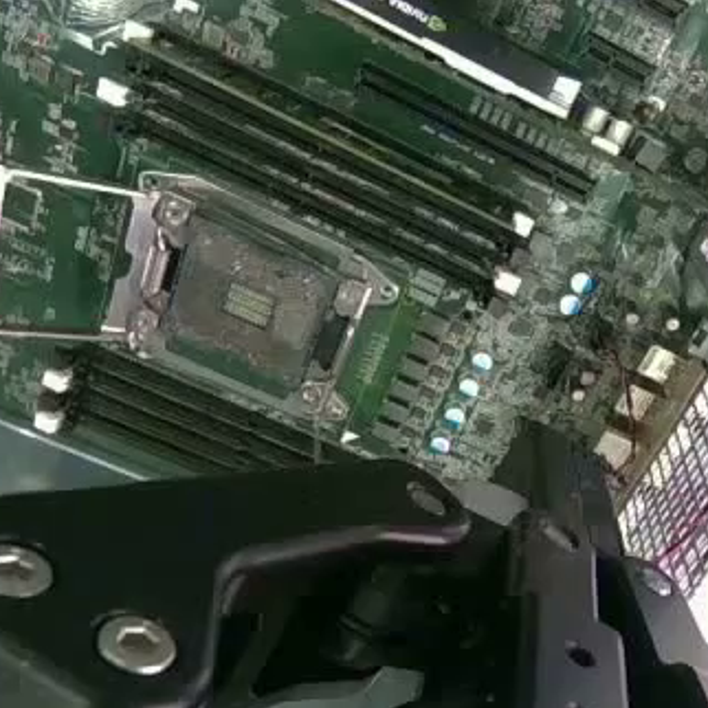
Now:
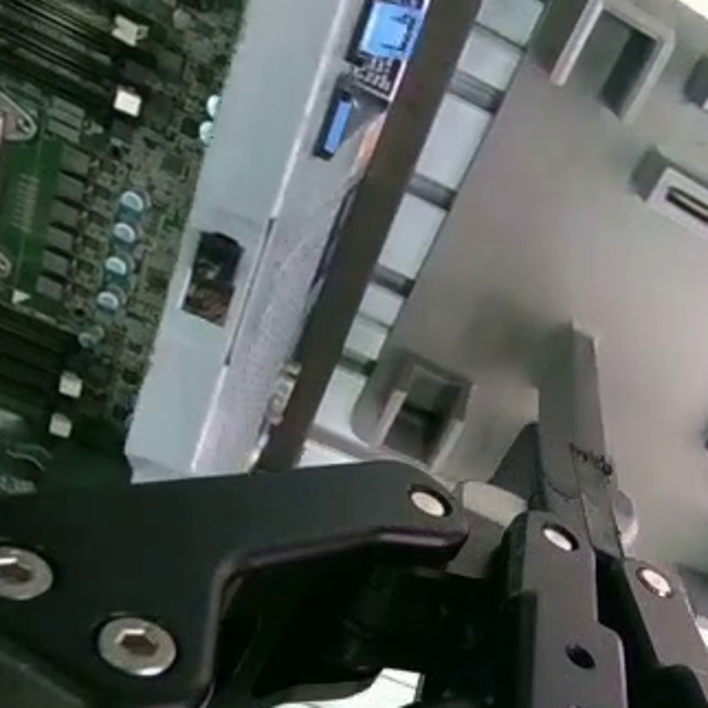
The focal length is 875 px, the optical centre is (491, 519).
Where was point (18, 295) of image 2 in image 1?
[348, 436]
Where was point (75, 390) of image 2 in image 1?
hidden
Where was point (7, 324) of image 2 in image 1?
[332, 461]
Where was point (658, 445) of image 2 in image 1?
out of view
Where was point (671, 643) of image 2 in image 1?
on the gripper
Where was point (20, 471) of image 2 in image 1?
hidden
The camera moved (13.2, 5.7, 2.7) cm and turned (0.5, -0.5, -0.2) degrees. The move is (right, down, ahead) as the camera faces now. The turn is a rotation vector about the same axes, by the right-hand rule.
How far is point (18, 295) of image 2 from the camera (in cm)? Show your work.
Match in image 1: (348, 436)
Lens distortion: small
Corrected for the turn = (348, 436) rotated by (-0.5, 0.5, 0.2) degrees = (356, 443)
Shift in x = 356 - 18 = 338 px
Pixels from centre = 356 - 491 = -135 px
Depth = (focal length × move right - pixels from centre × move ahead) / shift = (875 × 13.2 - (-135) × 2.7) / 338 = (11550 - (-364.5)) / 338 = 11914.5 / 338 = 35.2 cm
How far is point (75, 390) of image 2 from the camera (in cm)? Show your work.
Match in image 1: hidden, so can't triangulate
Estimated depth ≈ 34.9 cm
